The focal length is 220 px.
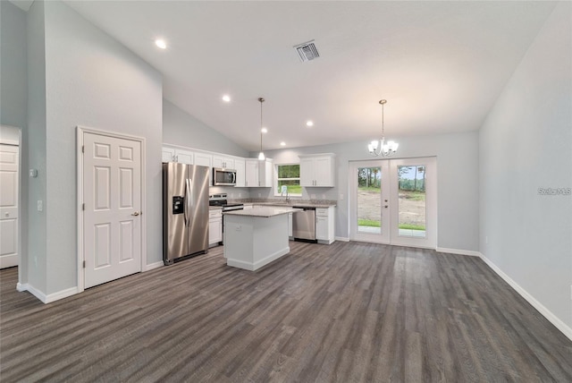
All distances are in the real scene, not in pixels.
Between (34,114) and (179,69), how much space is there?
201 cm

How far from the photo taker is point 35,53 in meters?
2.83

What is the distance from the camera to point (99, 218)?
10.2 feet

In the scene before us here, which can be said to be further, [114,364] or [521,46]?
[521,46]

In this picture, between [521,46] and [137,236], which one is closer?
[521,46]

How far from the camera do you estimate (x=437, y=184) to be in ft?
16.3

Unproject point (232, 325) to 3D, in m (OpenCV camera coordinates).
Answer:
(-0.53, 1.33, 2.23)

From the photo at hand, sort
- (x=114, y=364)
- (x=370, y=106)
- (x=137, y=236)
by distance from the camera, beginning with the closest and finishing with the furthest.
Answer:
(x=114, y=364), (x=137, y=236), (x=370, y=106)

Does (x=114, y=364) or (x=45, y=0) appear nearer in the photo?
(x=114, y=364)

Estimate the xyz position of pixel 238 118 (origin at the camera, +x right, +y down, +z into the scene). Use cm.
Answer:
(-114, -173, 532)

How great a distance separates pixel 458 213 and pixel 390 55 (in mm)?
3719

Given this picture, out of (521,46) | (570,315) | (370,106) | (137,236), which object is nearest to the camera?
(570,315)

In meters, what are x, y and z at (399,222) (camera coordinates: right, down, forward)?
(2.75, 0.74, 5.40)

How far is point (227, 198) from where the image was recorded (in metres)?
6.38

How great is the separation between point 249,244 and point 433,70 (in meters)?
3.78

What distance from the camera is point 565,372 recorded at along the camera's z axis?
65.5 inches

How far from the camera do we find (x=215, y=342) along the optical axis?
1975mm

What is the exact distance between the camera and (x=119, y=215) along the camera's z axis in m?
3.33

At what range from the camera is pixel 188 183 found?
4.23 meters

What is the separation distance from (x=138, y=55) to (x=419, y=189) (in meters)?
6.09

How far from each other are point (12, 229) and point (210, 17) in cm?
472

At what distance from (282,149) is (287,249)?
3.27 m

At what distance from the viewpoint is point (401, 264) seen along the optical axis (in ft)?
13.3
